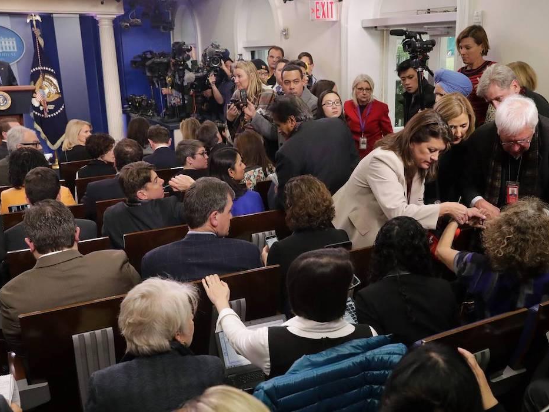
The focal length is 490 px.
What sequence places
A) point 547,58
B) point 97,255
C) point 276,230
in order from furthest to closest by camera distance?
1. point 547,58
2. point 276,230
3. point 97,255

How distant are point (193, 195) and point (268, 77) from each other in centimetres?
449

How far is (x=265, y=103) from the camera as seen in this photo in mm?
4776

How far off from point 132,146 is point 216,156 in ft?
3.97

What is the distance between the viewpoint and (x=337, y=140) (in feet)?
11.1

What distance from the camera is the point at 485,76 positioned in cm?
311

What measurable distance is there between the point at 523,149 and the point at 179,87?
27.7ft

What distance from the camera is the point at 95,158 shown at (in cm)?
462

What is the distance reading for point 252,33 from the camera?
9853 millimetres

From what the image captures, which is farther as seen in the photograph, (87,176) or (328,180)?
(87,176)

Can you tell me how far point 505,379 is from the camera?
184 centimetres

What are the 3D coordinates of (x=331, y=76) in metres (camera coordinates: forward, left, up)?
(7.60, -0.88, 2.00)

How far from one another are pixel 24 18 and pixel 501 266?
31.7 feet

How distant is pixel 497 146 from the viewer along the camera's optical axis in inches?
103

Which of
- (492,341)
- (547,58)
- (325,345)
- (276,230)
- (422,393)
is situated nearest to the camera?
(422,393)

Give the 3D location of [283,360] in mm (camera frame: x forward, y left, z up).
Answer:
(1480, -29, -464)

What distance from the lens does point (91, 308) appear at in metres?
1.92

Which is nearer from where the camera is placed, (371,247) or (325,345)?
(325,345)

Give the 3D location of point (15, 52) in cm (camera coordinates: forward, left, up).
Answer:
(910, 474, 282)

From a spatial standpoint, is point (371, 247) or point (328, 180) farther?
point (328, 180)

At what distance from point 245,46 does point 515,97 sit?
317 inches

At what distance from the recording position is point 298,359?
1.40 metres

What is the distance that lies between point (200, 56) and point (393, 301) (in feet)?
37.1
